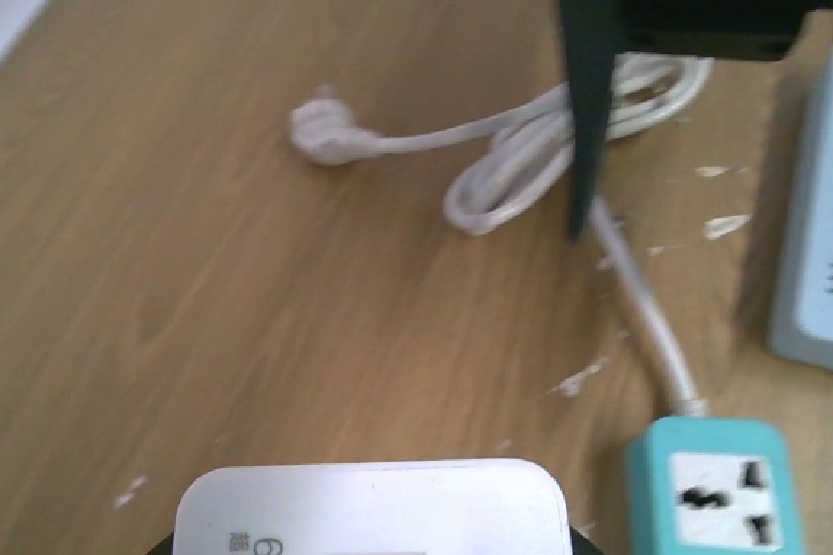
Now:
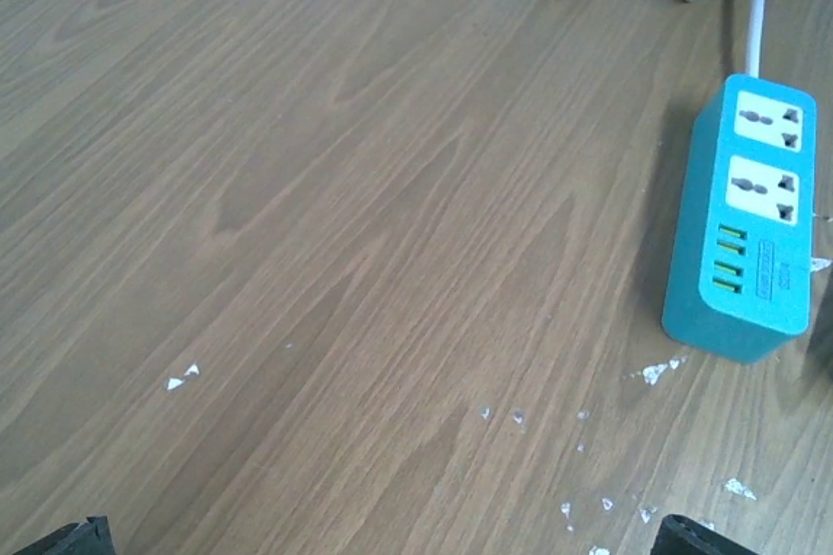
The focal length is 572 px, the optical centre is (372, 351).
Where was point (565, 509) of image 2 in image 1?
hidden
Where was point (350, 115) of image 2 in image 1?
[244, 193]
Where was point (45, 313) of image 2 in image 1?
[5, 458]
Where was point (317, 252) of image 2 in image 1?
[232, 340]
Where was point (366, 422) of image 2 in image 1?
hidden
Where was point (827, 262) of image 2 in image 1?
[743, 218]
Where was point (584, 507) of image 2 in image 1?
hidden
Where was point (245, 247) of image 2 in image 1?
[168, 352]
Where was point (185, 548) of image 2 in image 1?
out of view
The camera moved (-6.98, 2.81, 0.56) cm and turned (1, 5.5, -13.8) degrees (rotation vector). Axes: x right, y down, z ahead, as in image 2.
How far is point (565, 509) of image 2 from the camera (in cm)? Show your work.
In image 1: hidden, so can't triangulate
Estimated depth ≈ 23.5 cm
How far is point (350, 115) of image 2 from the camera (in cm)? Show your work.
In image 1: (244, 193)
Lens distortion: small
Without the rotation = (244, 193) rotated by (-1, -5.5, 13.8) degrees = (228, 167)
Shift in x = 228 - 350 = -122 px
Pixels from centre = 228 - 372 = -144 px
Depth = (focal length × move right - pixels from centre × move ahead) / shift = (572 × (-6.98) - (-144) × 0.56) / (-122) = (-3992.56 - (-80.64)) / (-122) = -3911.92 / (-122) = 32.1 cm
